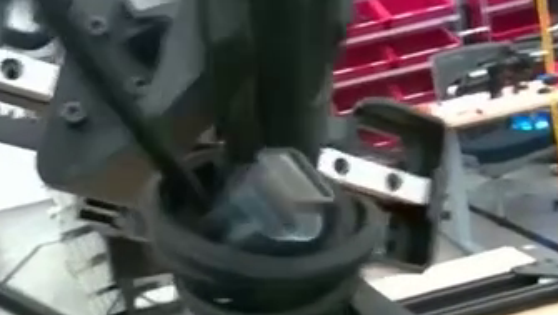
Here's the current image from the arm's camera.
sensor-to-spot at pixel <473, 124> distance:
2.2 m.
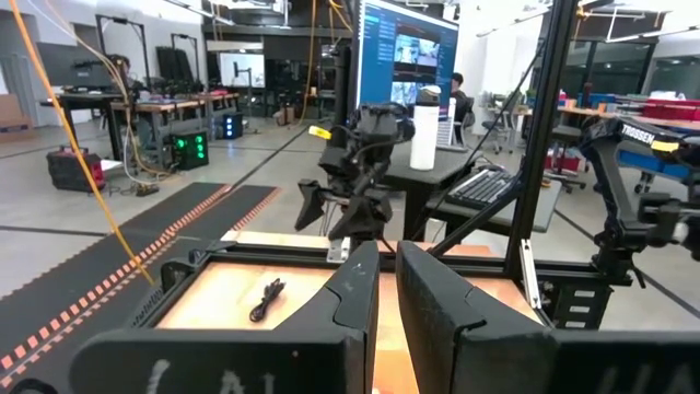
sensor-to-spot at pixel <284, 203> distance:
3.4 m.
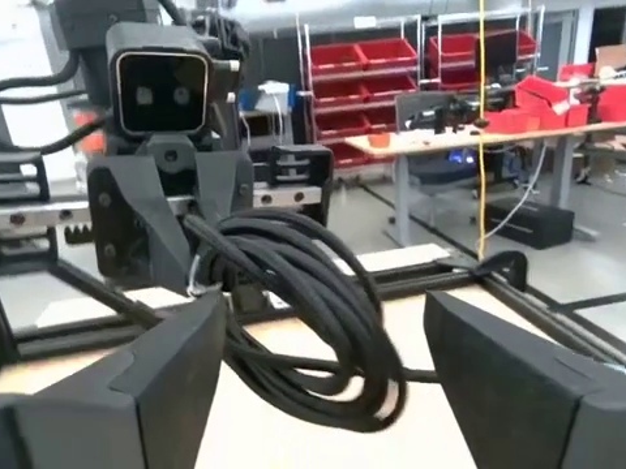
sensor-to-spot at pixel <577, 163> distance:
3.7 m.
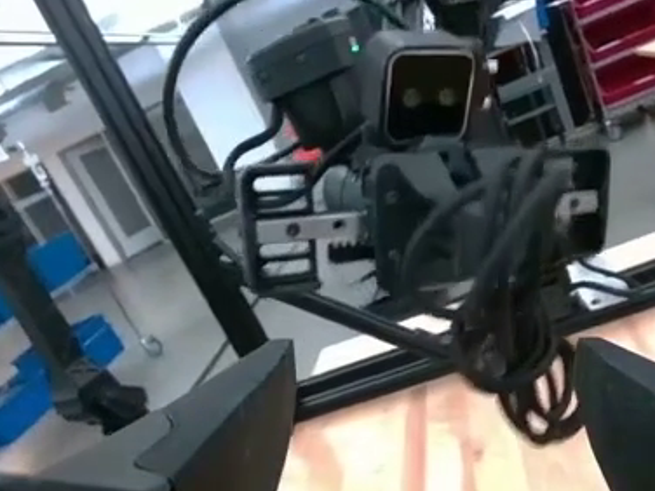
sensor-to-spot at pixel <337, 260> distance:
0.3 m.
